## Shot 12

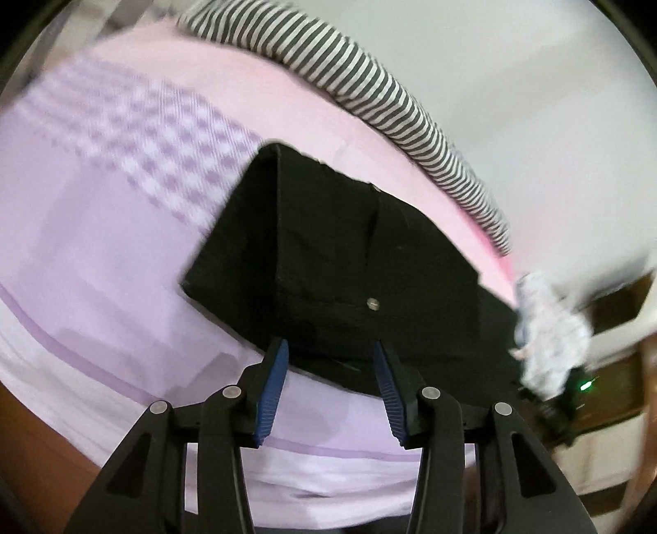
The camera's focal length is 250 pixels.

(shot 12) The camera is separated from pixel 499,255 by 68.9 cm.
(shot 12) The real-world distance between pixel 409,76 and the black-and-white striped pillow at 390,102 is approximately 20.0 cm.
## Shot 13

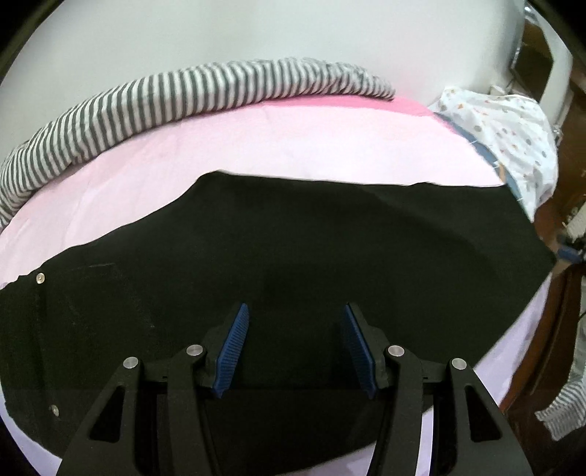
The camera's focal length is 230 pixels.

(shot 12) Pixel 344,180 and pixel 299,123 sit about 14.7 cm from each other.
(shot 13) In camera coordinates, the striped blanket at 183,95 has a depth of 25.8 cm.
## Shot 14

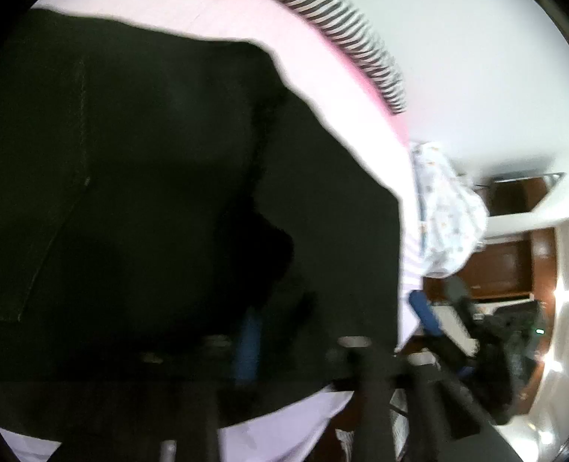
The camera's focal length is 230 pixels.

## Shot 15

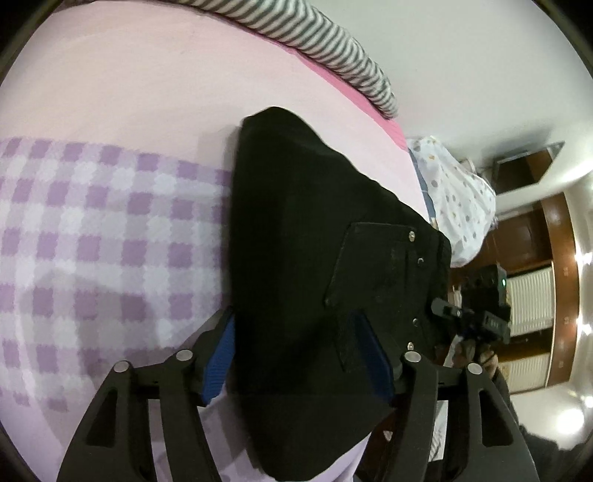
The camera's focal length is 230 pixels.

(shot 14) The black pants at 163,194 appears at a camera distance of 9.3 cm.
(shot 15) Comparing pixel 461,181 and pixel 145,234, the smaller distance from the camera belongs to pixel 145,234.
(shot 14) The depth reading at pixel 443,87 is 47.0 cm.
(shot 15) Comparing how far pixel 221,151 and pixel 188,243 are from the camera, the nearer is pixel 188,243.
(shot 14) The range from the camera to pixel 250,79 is 12.9 cm.
